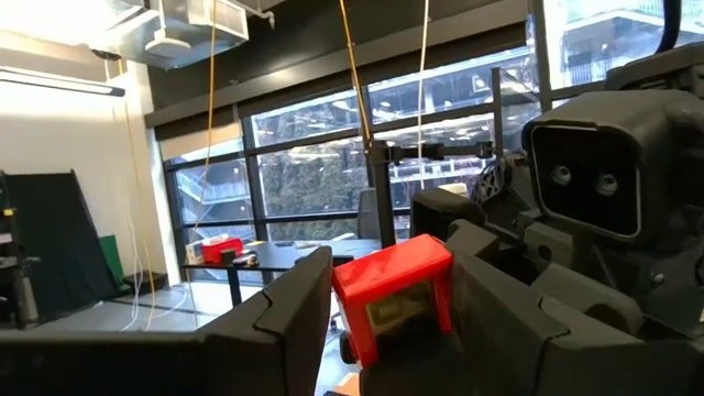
The range from the camera to the block at pixel <393, 284> is 0.10m.
The picture puts the point at <139, 213> at a depth of 4.55m.
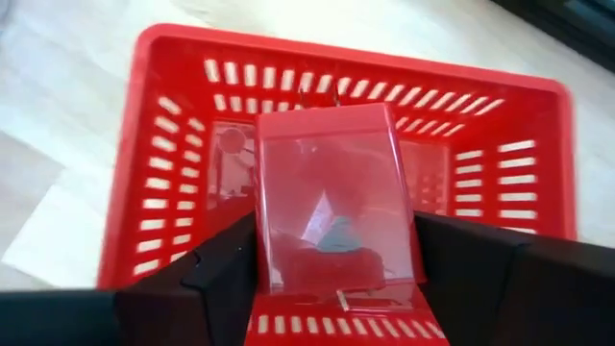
The range from the camera to the point at <381, 121> is 0.09m.
The picture puts the point at <508, 187> at a depth of 0.13m.
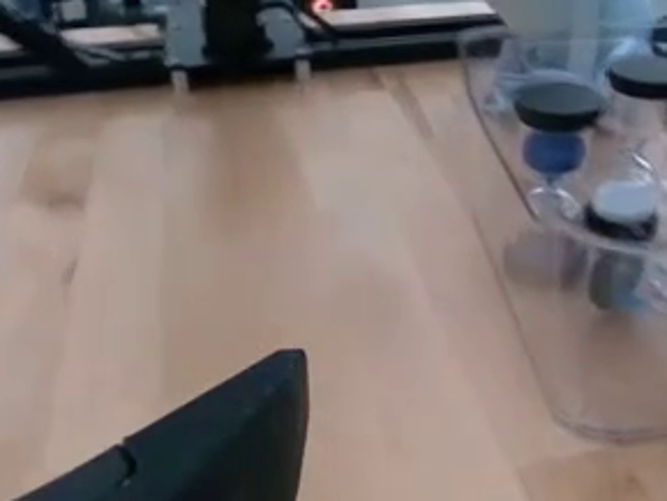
The range from the camera to the point at <199, 294> is 0.42m.
The picture puts the point at <425, 225> at a depth of 0.47m.
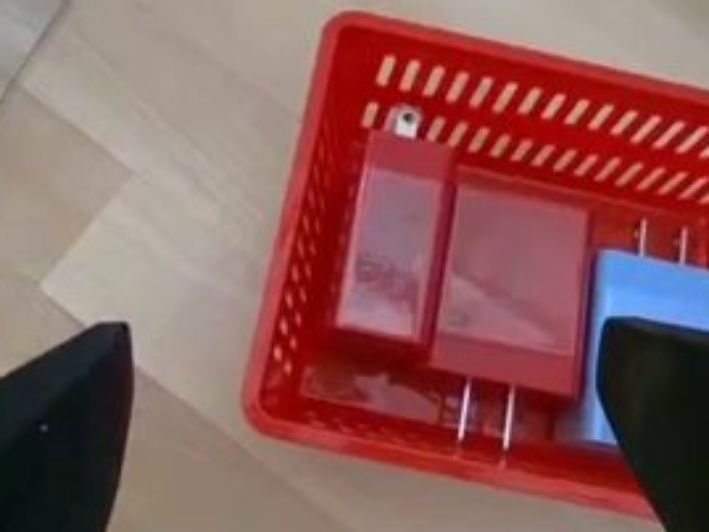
The range from the camera to the point at <636, 53> is 0.30m.
The picture puts the point at <146, 198> at a depth of 0.27m.
